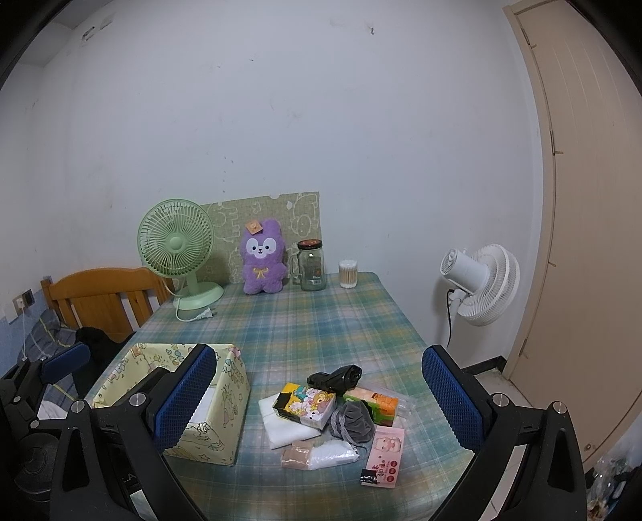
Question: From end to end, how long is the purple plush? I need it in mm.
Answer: 185 millimetres

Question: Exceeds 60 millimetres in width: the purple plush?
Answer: Yep

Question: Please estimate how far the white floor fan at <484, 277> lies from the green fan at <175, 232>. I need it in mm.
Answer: 916 millimetres

